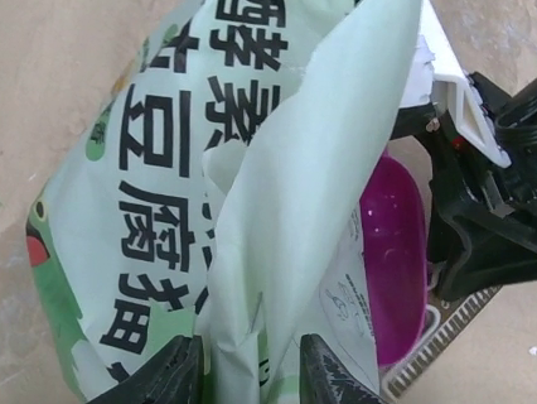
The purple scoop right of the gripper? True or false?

true

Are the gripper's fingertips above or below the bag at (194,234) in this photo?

below

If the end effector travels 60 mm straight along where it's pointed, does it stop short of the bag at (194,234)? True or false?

false

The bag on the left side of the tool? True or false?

true

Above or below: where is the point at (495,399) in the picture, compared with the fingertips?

below

